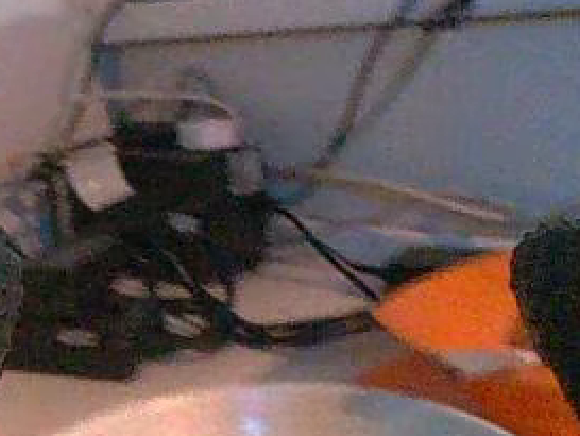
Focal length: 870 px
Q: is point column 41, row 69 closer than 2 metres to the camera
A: Yes.
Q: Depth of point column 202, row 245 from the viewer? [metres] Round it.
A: Around 0.68 metres.
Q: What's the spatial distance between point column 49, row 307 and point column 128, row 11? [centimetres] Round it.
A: Around 40 centimetres.
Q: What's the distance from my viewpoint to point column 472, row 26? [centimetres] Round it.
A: Around 62 centimetres.
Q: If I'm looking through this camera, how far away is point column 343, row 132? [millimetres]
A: Around 711 millimetres.
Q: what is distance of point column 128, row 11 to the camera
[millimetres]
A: Around 821 millimetres.
